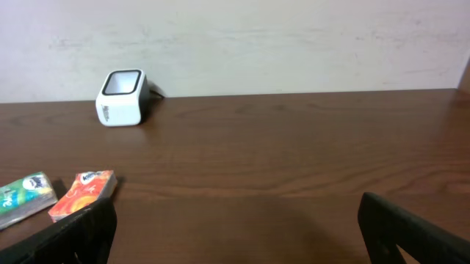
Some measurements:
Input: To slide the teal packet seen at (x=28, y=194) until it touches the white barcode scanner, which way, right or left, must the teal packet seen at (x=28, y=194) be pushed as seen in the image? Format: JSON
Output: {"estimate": "right"}
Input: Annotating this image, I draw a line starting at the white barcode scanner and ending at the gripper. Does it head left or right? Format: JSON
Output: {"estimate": "right"}
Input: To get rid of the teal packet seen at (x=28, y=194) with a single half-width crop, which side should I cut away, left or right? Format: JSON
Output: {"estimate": "left"}
